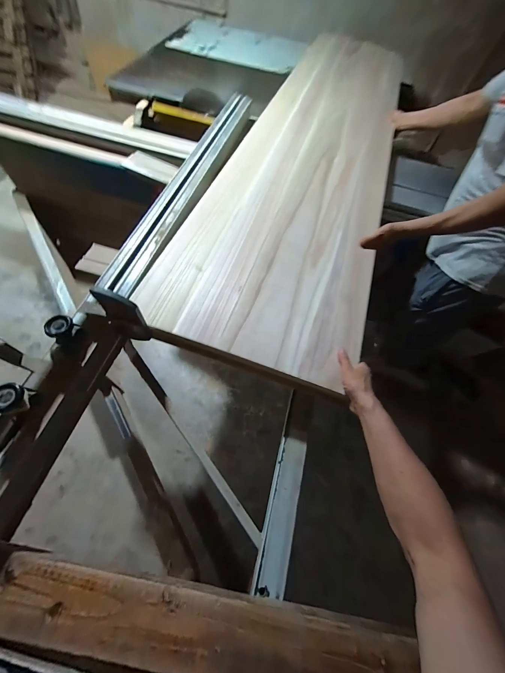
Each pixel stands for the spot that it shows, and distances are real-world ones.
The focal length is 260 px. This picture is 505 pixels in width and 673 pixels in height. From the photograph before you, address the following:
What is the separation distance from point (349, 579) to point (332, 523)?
7.90 inches

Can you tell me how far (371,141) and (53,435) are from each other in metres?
1.510

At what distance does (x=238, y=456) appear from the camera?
1396 millimetres

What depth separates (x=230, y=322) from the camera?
2.045 feet

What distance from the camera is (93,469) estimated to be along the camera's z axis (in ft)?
4.250

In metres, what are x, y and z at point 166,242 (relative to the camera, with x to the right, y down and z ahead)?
(-0.241, -0.262, 0.737)

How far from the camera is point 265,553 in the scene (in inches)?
20.56

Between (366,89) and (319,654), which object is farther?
(366,89)

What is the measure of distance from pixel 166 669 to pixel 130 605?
10.1 cm

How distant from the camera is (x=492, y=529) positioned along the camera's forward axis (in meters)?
1.484

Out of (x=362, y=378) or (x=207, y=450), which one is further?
(x=207, y=450)

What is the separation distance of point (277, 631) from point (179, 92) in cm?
200.9

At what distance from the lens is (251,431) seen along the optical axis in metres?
1.439

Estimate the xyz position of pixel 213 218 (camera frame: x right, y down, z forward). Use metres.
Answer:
(-0.118, -0.357, 0.799)

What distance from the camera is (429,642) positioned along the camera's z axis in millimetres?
257

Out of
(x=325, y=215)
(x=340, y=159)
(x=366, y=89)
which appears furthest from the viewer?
(x=366, y=89)

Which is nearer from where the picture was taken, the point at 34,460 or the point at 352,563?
the point at 34,460

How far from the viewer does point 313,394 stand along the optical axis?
0.664 m

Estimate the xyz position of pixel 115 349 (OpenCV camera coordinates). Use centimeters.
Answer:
(-35.6, 3.3, 68.3)

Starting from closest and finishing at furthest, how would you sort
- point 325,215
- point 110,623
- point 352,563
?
point 110,623
point 325,215
point 352,563

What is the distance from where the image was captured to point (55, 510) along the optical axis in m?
1.203

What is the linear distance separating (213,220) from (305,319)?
42.4cm

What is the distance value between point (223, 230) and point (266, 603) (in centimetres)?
84.9
